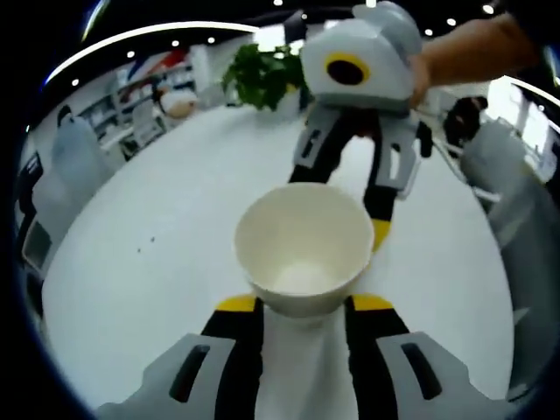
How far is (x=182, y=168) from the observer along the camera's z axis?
39.6 cm

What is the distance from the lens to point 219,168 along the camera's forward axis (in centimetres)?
37.4

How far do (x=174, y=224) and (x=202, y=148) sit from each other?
312mm

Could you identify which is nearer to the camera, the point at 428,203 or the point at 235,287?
the point at 235,287

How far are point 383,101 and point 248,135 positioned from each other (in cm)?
48.1

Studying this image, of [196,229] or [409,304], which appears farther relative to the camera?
[196,229]

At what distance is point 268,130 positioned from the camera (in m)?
0.519

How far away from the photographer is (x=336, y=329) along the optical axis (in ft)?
0.506

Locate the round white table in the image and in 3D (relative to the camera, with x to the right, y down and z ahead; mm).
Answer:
(157,254), at (-214, 59, 217)

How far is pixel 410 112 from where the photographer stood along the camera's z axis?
10.7 cm

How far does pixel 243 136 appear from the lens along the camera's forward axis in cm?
50.6

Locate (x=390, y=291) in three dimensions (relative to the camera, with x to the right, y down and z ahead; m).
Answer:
(0.101, 0.085, 0.177)

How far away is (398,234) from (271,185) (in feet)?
0.718

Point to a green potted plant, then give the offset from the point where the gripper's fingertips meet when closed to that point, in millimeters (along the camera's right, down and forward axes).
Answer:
[262,77], offset (-103, -448, 298)

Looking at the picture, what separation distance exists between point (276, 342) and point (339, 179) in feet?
0.889

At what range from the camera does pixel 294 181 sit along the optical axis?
15.4cm

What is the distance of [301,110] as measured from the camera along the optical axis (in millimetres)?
642

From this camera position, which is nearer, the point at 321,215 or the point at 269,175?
the point at 321,215

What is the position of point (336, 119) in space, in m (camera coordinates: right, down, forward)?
(0.030, -0.078, 0.136)
